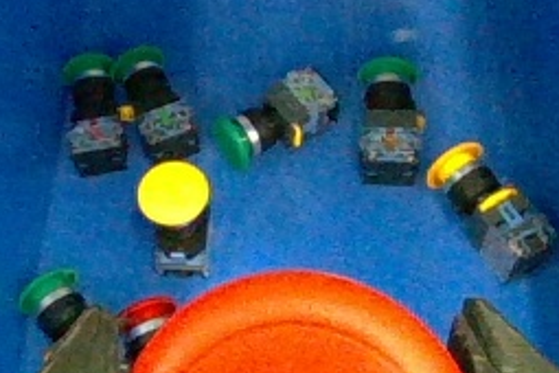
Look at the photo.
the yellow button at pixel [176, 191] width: 0.038 m.
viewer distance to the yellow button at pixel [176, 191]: 0.475 m.
